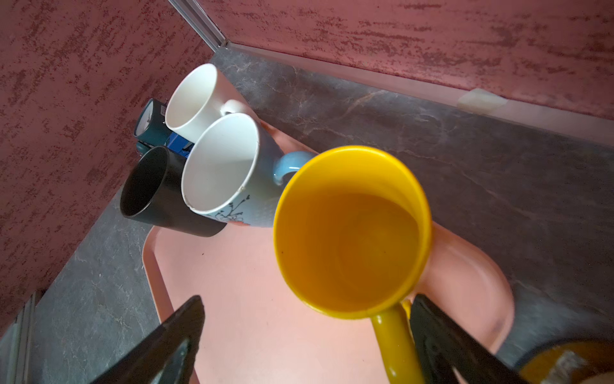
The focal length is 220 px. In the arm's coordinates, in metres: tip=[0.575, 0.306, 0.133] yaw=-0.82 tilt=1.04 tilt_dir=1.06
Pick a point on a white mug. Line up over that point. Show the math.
White mug: at (214, 101)
Where the gripper would land: (309, 309)
Gap right in the picture ≈ -0.099 m
Gap up in the picture ≈ 0.176 m
Picture right, in the arm's axes = (cos(yaw), sin(yaw)) = (cos(-0.82), sin(-0.82)) = (0.682, -0.731)
Picture up, in the arm's axes = (-sin(yaw), cos(yaw)) = (0.731, 0.682)
Move = gap right × picture right + gap up × picture up = -0.099 × (0.682, -0.731) + 0.176 × (0.731, 0.682) = (0.061, 0.192) m
Target = tip + move = (0.575, 0.306) + (0.061, 0.192) = (0.636, 0.498) m
Distance to move = √(0.061² + 0.192²) = 0.201 m
Lined up already (within 0.02 m)? 0.201 ≥ 0.02, so no
